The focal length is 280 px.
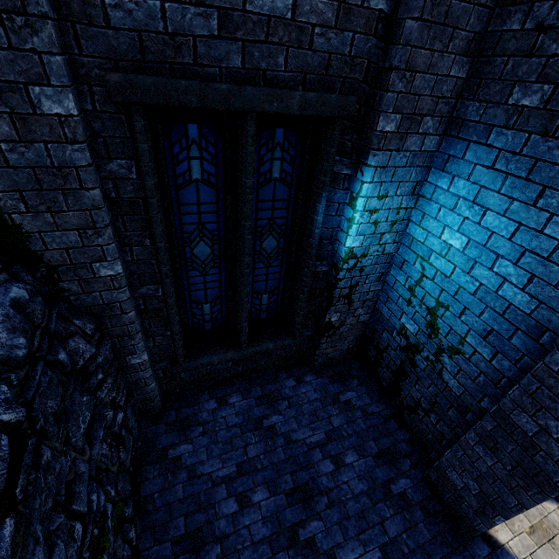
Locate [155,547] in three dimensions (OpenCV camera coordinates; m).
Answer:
(-1.51, 3.25, 3.39)

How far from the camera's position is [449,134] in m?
3.46

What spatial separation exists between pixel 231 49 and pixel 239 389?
192 inches

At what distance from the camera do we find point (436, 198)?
3748 millimetres

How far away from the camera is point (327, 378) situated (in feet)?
18.1

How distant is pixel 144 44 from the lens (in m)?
2.24

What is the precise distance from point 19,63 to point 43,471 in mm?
2889

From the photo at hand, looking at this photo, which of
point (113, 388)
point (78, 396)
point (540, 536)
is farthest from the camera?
point (540, 536)

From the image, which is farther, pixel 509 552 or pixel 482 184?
pixel 509 552

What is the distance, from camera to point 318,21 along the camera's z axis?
2549 mm

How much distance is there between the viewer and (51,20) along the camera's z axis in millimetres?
1877

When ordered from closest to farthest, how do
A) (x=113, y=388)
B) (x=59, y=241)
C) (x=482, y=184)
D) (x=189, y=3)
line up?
1. (x=189, y=3)
2. (x=59, y=241)
3. (x=482, y=184)
4. (x=113, y=388)

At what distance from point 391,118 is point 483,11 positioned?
3.92 ft

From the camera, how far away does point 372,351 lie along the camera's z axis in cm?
551

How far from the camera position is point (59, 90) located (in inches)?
79.5

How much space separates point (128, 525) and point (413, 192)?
541 cm

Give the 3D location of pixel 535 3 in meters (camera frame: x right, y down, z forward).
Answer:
(2.33, -2.51, 2.54)

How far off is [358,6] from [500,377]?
4186 mm

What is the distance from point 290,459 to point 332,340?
2063mm

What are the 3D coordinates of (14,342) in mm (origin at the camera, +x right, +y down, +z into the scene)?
(-2028, 485, 2139)

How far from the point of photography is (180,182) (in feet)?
10.8

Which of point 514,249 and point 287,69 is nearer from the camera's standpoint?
point 287,69
